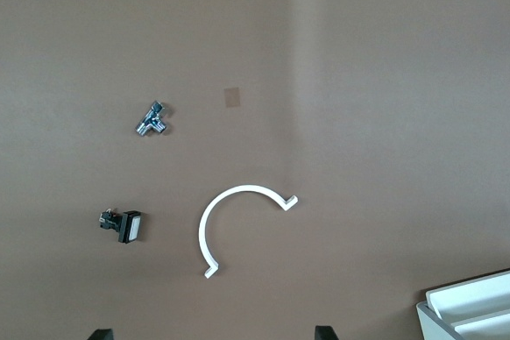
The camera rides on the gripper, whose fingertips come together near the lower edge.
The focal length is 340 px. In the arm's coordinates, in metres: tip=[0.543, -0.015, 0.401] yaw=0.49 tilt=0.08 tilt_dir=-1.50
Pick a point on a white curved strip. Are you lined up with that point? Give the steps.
White curved strip: at (244, 188)
Spot straight below the gripper: (239, 204)
Gap right in the image ≈ 0.009 m
Gap up in the image ≈ 0.027 m
Image right, in the arm's axes = (cos(yaw), sin(yaw)) = (cos(0.49), sin(0.49)) = (0.882, 0.471)
Image up, in the arm's axes = (-sin(yaw), cos(yaw)) = (-0.471, 0.882)
Move = gap right · image right + gap up · image up = 0.009 · (0.882, 0.471) + 0.027 · (-0.471, 0.882) = (-0.005, 0.028) m
Target = tip + move = (0.543, -0.015) + (-0.005, 0.028) = (0.538, 0.013) m
Length of the move = √((-0.005)² + 0.028²) = 0.028 m
Lined up (within 0.02 m)? 0.028 ≥ 0.02, so no
